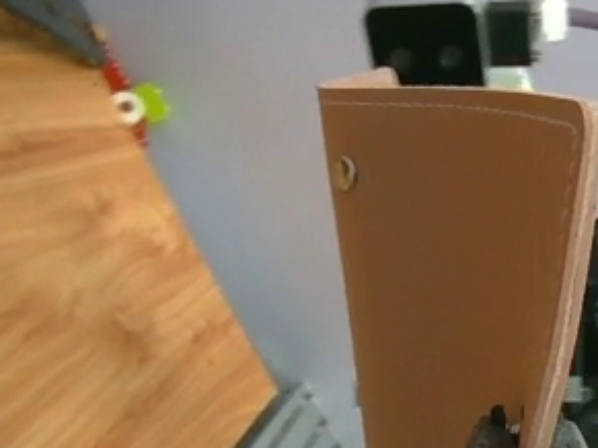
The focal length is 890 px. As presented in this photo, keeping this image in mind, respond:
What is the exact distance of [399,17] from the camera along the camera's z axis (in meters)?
0.322

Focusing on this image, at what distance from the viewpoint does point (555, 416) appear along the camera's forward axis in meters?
0.122

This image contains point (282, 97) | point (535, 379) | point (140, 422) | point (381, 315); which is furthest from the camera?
point (282, 97)

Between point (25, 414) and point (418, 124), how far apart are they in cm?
44.5

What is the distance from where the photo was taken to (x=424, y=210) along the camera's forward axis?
152mm

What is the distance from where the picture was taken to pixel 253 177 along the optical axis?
844 millimetres

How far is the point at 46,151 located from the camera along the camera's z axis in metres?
0.683

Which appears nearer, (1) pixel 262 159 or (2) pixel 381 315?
(2) pixel 381 315

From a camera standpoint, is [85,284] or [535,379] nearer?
[535,379]

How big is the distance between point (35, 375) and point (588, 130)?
0.498m

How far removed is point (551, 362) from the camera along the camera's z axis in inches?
4.81

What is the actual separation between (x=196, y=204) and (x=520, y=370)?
2.436 feet

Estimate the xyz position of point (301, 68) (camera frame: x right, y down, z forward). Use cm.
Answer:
(0.7, -13.2, 81.2)

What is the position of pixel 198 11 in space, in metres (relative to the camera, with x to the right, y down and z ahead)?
(-0.078, -0.178, 0.828)

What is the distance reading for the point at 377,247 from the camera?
0.165 m

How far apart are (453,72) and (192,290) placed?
0.476 m

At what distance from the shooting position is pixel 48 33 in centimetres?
75.3
